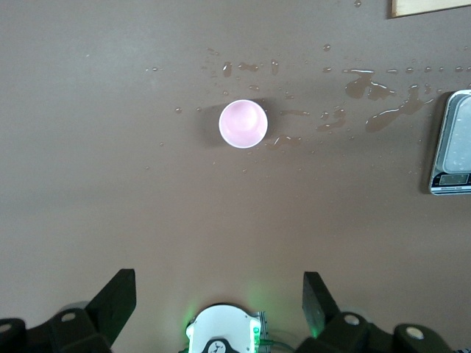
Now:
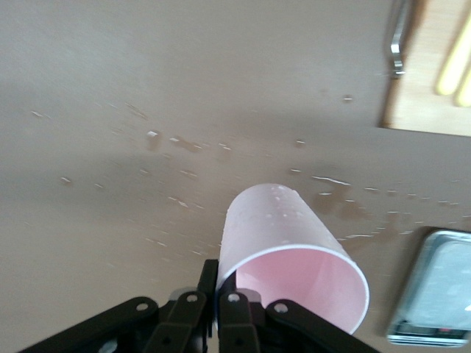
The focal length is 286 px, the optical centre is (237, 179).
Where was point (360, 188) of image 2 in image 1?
[382, 72]
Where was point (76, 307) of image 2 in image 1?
[197, 198]
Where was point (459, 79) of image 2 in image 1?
out of view
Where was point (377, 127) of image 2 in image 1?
[387, 19]
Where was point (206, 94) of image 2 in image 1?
[255, 28]
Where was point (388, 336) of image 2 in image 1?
[431, 189]
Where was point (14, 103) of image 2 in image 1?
[141, 65]
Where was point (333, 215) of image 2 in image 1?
[364, 98]
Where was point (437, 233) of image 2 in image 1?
[455, 94]
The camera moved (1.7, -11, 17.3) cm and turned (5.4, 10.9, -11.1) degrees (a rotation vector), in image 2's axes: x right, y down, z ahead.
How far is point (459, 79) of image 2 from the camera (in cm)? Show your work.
In image 1: out of view, so can't triangulate
Depth ≈ 33.7 cm
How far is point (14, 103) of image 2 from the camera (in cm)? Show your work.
In image 1: (141, 65)
Lens distortion: small
With the camera's turn undone = (141, 65) rotated by (-5.4, -10.9, 11.1) degrees = (104, 65)
Shift in x = 104 - 14 = 90 px
Pixels from centre = 104 - 237 = -133 px
Depth = (focal length * move right - pixels from centre * move ahead) / shift = (286 * 1.7 - (-133) * 17.3) / 90 = (486.2 - (-2300.9)) / 90 = 2787.1 / 90 = 31.0 cm
